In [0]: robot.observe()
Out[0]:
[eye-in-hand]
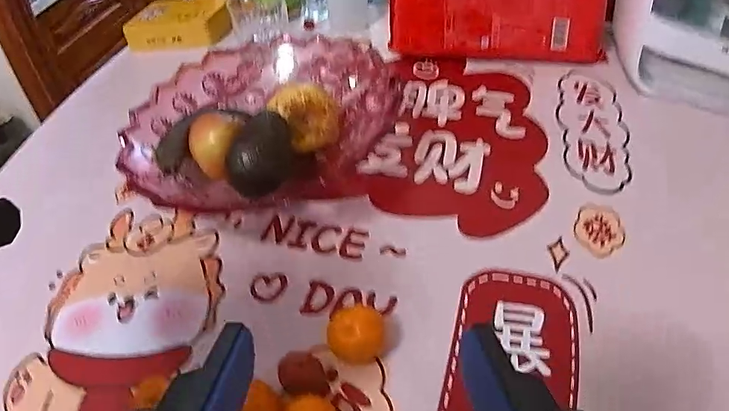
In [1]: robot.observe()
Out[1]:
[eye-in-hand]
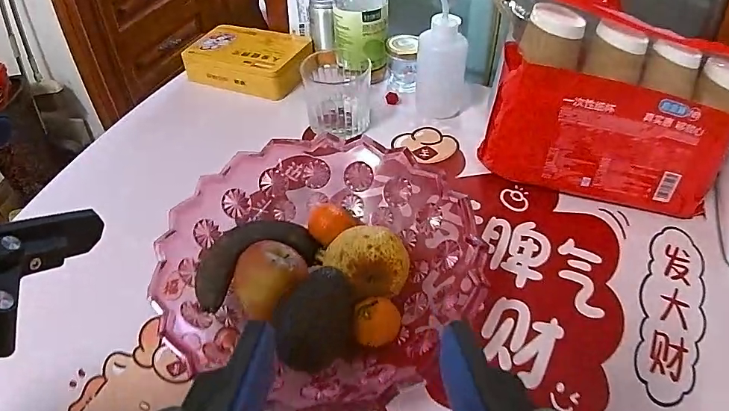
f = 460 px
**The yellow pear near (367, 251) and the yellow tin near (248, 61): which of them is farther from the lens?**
yellow tin

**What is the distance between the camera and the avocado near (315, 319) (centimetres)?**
32.2

